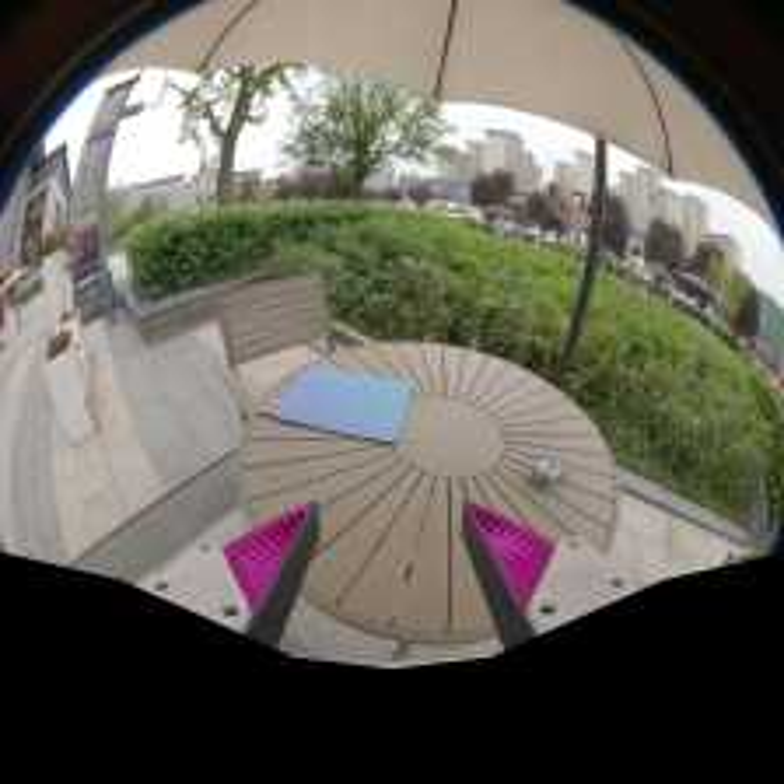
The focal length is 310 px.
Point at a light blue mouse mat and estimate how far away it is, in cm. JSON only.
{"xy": [348, 407], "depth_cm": 64.2}
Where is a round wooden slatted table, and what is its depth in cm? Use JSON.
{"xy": [414, 491], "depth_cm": 48.0}
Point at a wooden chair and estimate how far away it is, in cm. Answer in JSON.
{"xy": [274, 323], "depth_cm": 113.2}
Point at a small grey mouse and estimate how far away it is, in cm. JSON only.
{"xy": [547, 470], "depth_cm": 50.2}
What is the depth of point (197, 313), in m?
2.603
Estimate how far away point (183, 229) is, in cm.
222.9
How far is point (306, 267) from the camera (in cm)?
266.8
